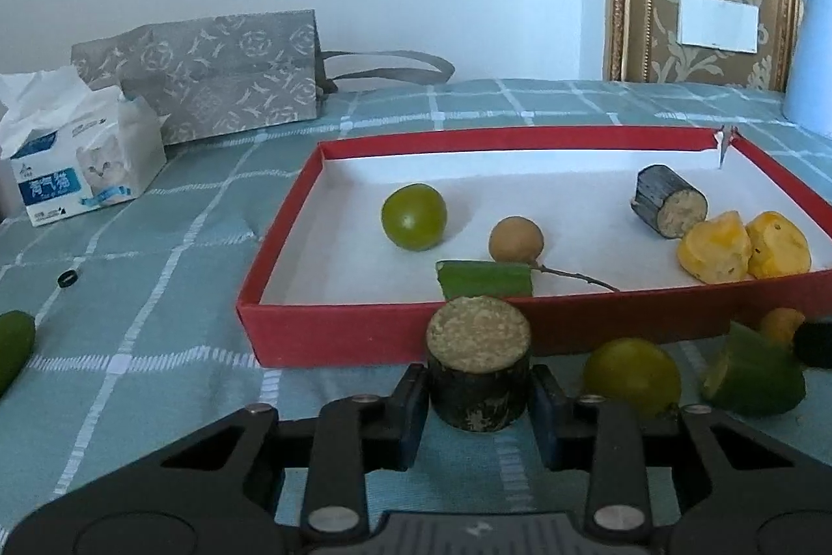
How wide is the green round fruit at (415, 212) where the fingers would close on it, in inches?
1.3 inches
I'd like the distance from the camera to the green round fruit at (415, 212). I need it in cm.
24.7 centimetres
